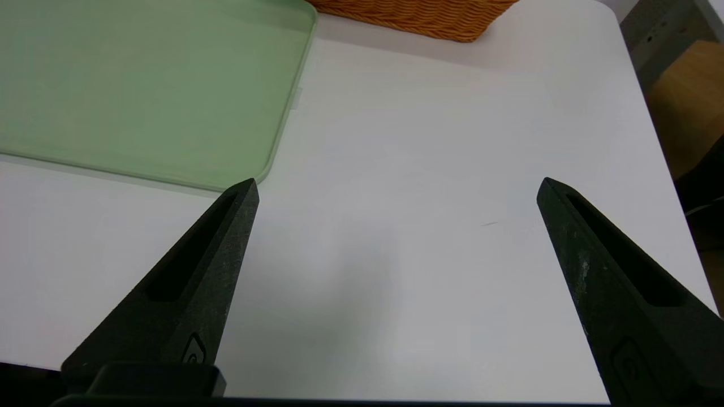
From where this photo was taken, how far away is the point at [429, 274]? Report lengths in inches. Number only.
Answer: 11.6
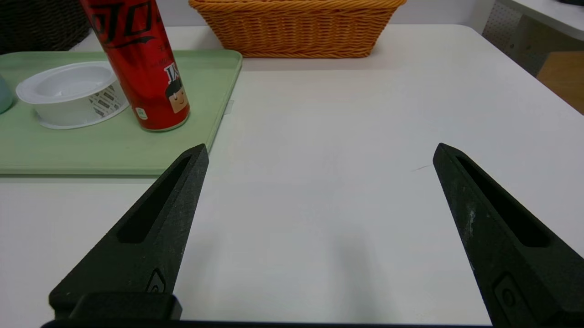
From where this photo was taken, how far away is the point at [370, 181]? Report lengths in inches. Number only.
Answer: 10.2
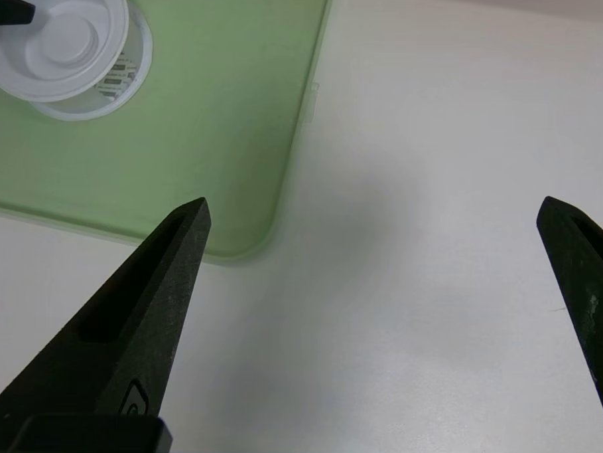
From where this photo was taken, how far away is the point at [34, 160]? Report lengths in inches. Number only.
Answer: 12.9
